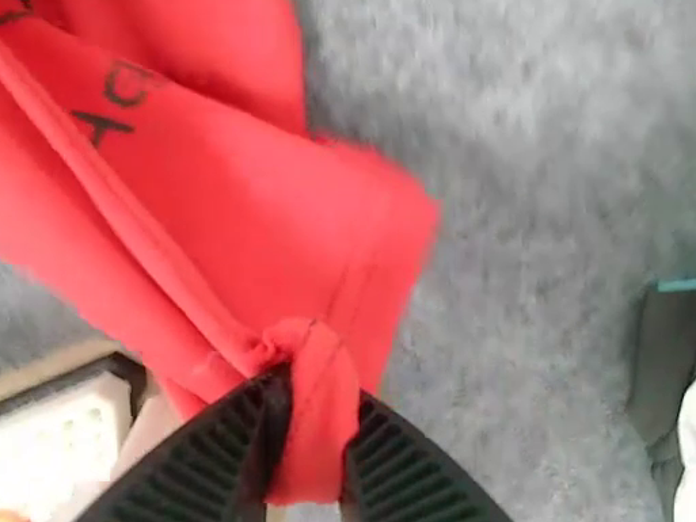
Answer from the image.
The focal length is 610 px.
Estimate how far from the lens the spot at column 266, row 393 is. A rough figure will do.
Approximately 5 in
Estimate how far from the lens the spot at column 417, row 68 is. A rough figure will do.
Approximately 7 in
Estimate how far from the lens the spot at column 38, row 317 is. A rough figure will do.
Approximately 8 in
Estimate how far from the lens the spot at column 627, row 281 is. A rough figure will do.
Approximately 8 in
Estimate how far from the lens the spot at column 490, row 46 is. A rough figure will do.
Approximately 7 in
